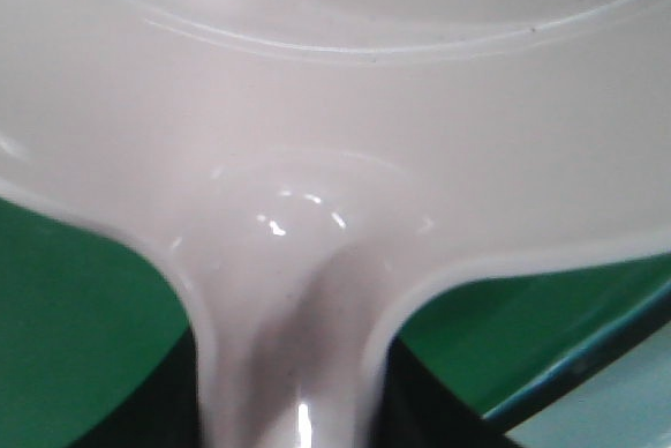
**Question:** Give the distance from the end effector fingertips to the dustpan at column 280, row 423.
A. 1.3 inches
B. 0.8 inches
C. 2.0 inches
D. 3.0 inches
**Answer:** B

